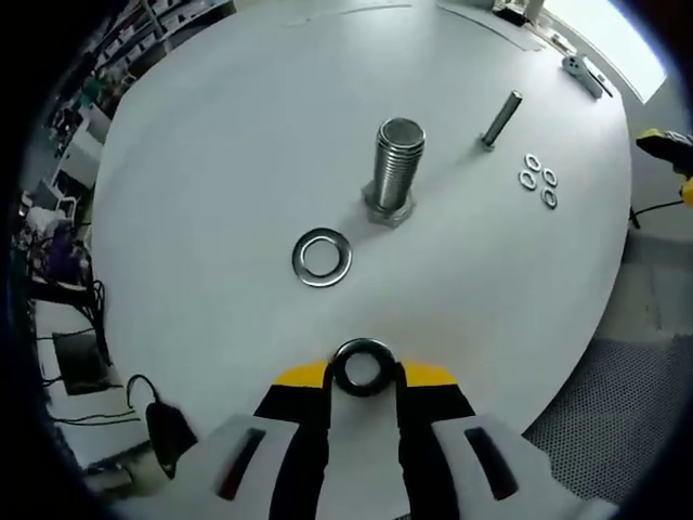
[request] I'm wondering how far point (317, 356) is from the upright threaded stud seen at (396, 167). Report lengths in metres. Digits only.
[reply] 0.110
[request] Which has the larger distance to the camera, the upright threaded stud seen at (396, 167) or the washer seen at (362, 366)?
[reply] washer
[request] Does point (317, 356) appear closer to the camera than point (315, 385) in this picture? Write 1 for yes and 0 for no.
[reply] 0
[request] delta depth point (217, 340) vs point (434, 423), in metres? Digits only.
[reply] 0.068
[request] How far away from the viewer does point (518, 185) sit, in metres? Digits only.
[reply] 0.145
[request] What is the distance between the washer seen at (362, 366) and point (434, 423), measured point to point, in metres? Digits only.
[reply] 0.069
